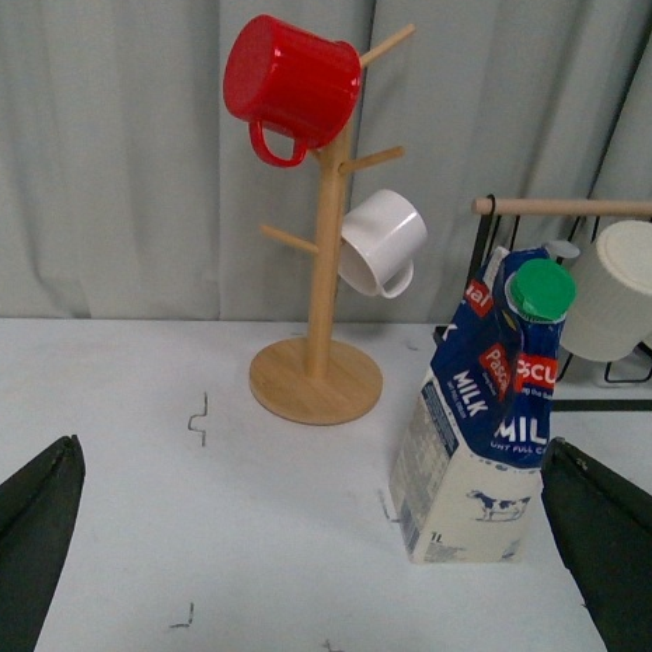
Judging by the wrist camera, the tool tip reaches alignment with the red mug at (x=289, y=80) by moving up.
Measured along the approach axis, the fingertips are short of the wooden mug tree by 345 millimetres.
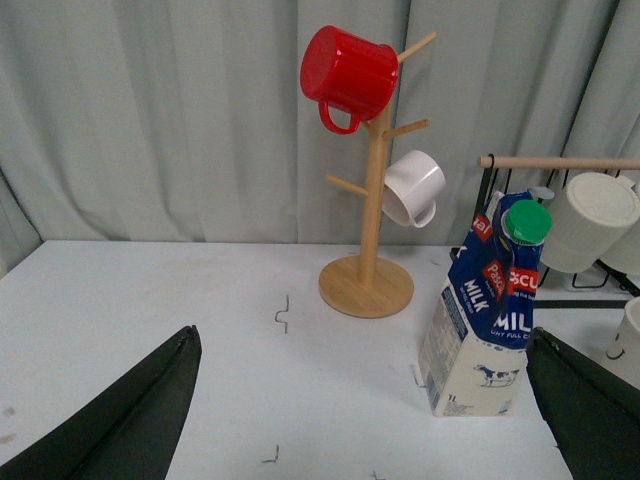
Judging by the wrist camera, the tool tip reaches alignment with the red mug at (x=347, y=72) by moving up.
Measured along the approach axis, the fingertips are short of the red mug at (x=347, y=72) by 293 millimetres.
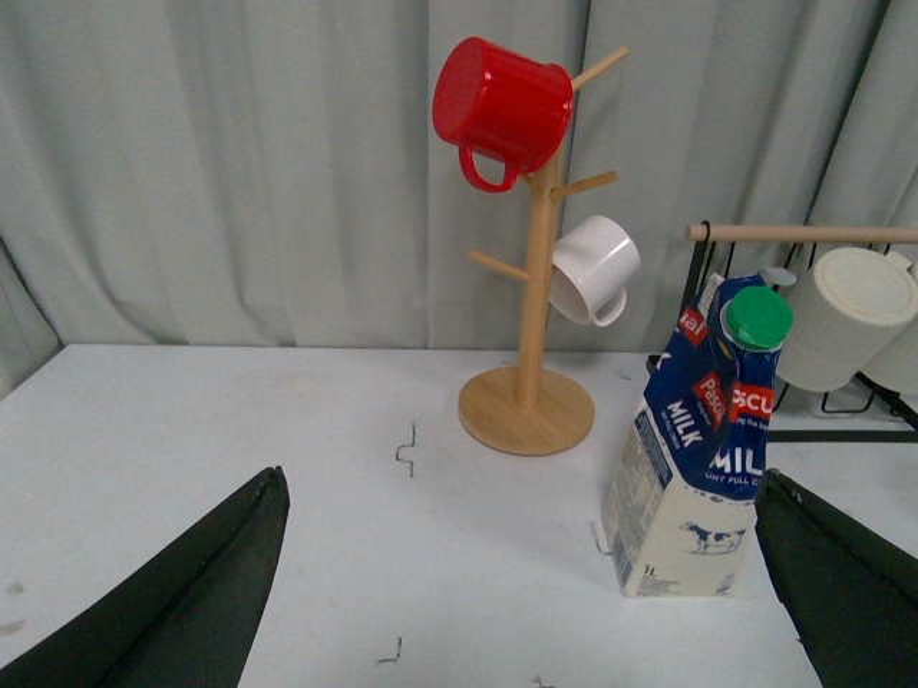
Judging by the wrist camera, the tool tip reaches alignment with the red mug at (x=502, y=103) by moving up.
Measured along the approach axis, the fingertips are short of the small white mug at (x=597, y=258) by 354 millimetres.
